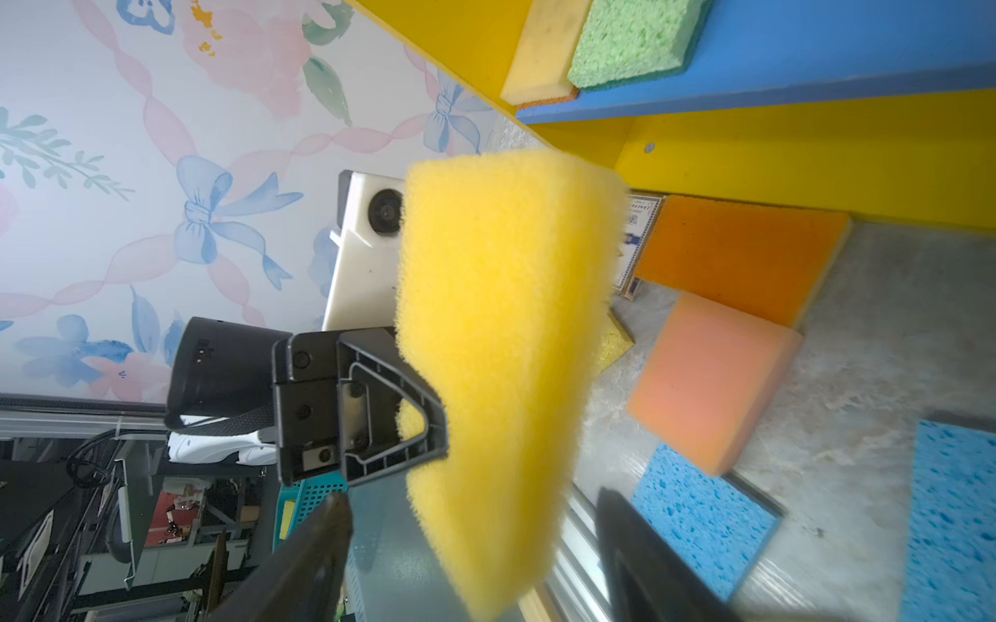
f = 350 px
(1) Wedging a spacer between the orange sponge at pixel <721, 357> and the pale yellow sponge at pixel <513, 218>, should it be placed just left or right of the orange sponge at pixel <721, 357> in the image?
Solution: Left.
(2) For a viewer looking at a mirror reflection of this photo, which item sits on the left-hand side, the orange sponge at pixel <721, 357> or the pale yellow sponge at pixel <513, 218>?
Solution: The orange sponge.
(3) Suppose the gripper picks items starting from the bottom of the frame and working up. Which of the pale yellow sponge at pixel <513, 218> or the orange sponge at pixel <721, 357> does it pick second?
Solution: The pale yellow sponge.
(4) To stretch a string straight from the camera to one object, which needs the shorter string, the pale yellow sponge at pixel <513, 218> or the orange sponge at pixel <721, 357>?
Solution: The pale yellow sponge.
